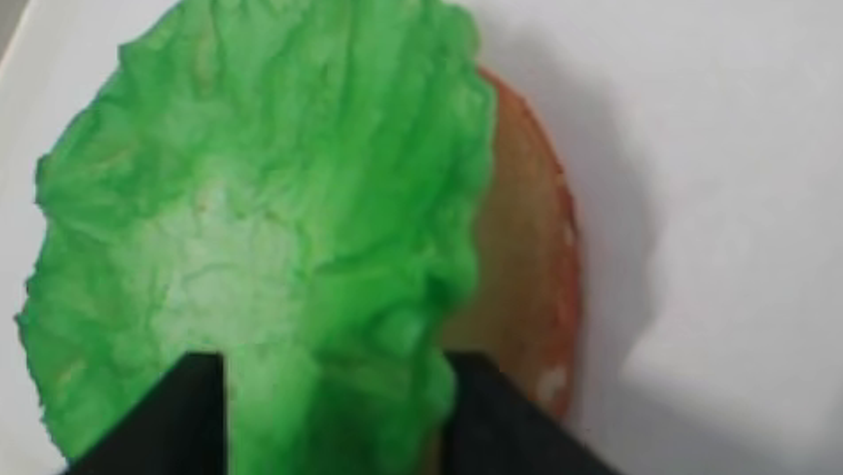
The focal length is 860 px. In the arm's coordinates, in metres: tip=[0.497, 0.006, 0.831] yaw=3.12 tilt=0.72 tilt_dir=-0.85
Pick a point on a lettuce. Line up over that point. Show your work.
Lettuce: at (275, 259)
Going straight down, the gripper lands at: (331, 409)
Gap right in the image ≈ -0.002 m
Gap up in the image ≈ 0.021 m
Image right, in the arm's axes = (cos(yaw), sin(yaw)) = (cos(3.12), sin(3.12)) = (-1.000, 0.022)
Image up, in the arm's axes = (-sin(yaw), cos(yaw)) = (-0.022, -1.000)
Move = gap right × image right + gap up × image up = -0.002 × (-1.000, 0.022) + 0.021 × (-0.022, -1.000) = (0.002, -0.021) m
Target = tip + move = (0.497, 0.006) + (0.002, -0.021) = (0.499, -0.015) m
Length of the move = √(0.002² + (-0.021)²) = 0.021 m
Lined up already (within 0.02 m)? 0.021 ≥ 0.02, so no
